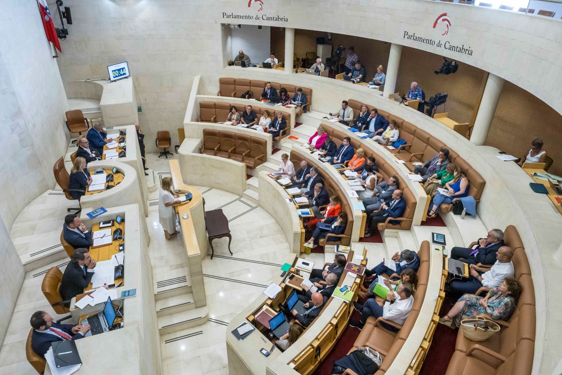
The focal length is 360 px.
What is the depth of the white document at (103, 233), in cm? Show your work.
Endpoints: (92, 235), (111, 232)
True size: about 31.3 cm
Size in pixels = sqrt((111 - 92)^2 + (235 - 232)^2) = 19 px
Depth = focal length * true size / size in pixels = 360 * 31.3 / 19 = 593.1 cm
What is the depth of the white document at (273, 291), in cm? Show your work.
Endpoints: (277, 284), (267, 297)
True size: about 24.6 cm
Size in pixels = sqrt((277 - 267)^2 + (297 - 284)^2) = 16 px
Depth = focal length * true size / size in pixels = 360 * 24.6 / 16 = 553.5 cm
